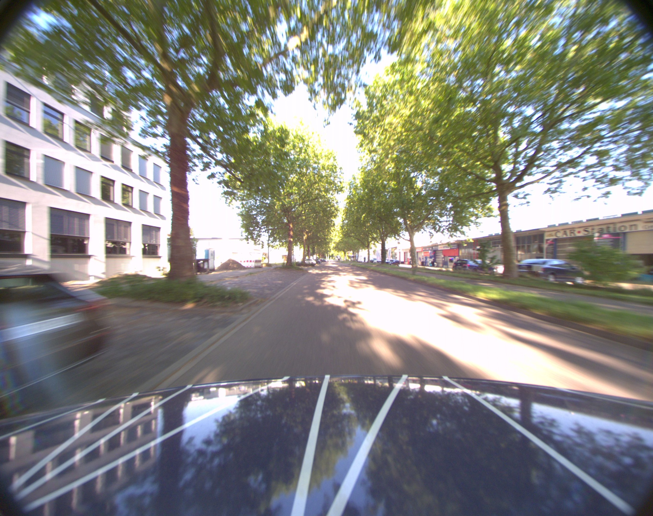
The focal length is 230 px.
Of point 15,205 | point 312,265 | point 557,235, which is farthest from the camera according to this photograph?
point 312,265

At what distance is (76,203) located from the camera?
53.4 ft

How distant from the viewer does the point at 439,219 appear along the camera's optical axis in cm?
3200

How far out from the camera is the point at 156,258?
23913 mm

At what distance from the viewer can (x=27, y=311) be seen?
2.30 metres

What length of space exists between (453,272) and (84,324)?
18.8 meters

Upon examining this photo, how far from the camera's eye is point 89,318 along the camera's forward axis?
2.76 m

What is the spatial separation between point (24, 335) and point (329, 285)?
12.0 metres

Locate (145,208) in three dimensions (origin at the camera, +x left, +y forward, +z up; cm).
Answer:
(1788, 2249, 512)

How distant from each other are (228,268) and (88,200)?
11625 millimetres

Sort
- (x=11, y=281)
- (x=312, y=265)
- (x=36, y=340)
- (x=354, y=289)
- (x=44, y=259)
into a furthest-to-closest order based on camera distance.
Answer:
(x=312, y=265)
(x=44, y=259)
(x=354, y=289)
(x=11, y=281)
(x=36, y=340)

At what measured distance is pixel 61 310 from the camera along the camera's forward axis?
2.51 m

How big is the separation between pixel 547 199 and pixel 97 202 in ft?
103

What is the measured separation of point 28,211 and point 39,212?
0.53 meters

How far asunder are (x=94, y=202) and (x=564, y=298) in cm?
2754

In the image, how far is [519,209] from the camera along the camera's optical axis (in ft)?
55.4

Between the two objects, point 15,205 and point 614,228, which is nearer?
point 15,205

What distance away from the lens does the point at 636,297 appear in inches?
267

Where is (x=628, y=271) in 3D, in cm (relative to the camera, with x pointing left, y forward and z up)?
(-1114, 848, -40)

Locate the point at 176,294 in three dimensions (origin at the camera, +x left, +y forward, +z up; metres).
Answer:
(4.36, 6.59, -0.97)

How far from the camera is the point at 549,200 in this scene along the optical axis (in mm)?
14080

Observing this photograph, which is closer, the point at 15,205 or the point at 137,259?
the point at 15,205

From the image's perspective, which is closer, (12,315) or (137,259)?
(12,315)
